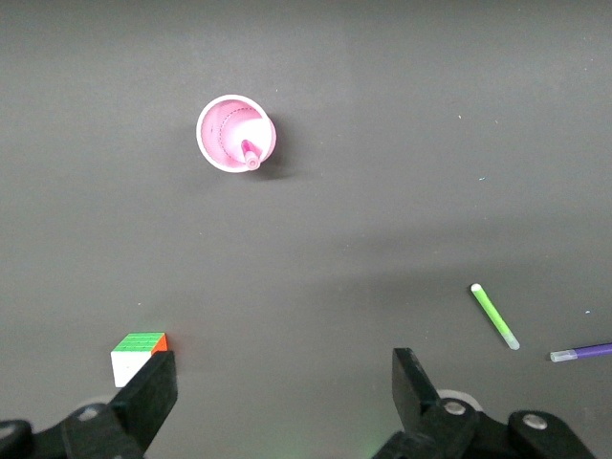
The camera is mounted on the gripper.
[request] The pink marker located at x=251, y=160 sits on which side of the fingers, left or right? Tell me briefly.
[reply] Left for the pink marker located at x=251, y=160.
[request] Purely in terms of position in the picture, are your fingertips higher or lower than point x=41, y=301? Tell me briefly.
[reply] The fingertips are lower in the picture.
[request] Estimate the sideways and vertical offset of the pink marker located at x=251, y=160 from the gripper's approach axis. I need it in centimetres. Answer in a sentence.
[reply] In the gripper frame, pointing the fingers straight at the pink marker located at x=251, y=160 calls for a shift of 6.1 centimetres to the left and 12.7 centimetres up.
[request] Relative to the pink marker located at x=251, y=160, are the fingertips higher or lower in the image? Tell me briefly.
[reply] In the image, the fingertips appear lower than the pink marker located at x=251, y=160.
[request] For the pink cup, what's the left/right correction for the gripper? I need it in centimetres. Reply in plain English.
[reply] 9.7 centimetres to the left to line up with the pink cup.
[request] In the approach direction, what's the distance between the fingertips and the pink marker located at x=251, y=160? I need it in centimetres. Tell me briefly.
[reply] 31.1 centimetres along the approach axis.
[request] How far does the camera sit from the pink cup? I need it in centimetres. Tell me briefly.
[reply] Looks like 53.2 centimetres.
